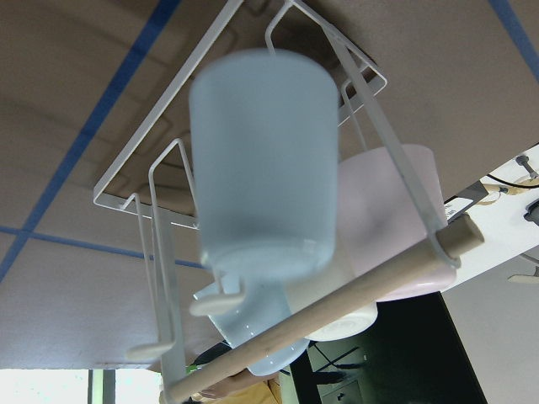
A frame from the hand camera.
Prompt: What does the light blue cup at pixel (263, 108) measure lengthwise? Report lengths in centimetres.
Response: 10.3

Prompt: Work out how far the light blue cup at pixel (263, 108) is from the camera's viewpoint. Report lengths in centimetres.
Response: 17.1

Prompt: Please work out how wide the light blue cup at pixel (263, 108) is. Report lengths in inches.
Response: 2.7

